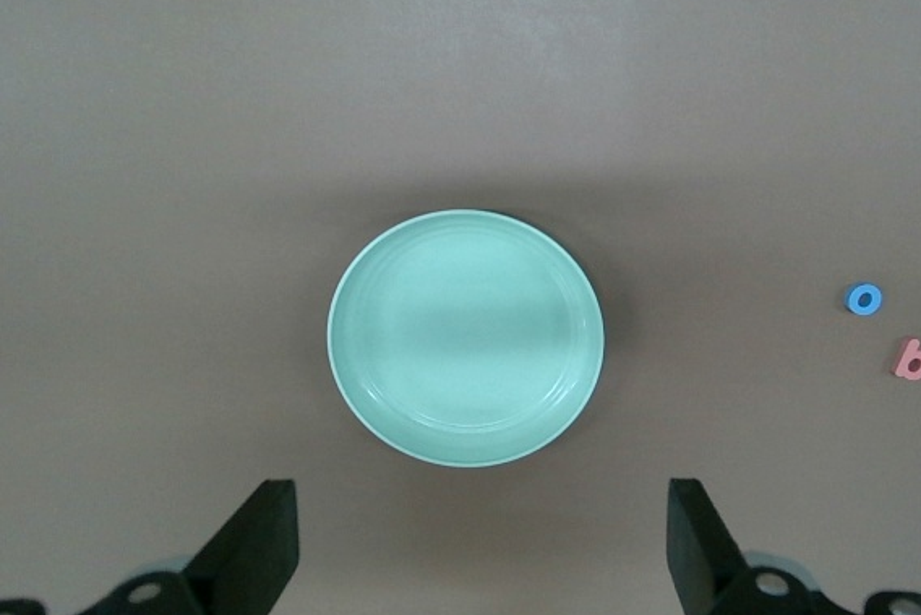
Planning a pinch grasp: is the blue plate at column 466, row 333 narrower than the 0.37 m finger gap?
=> Yes.
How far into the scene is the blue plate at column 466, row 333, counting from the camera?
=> 0.474 m.
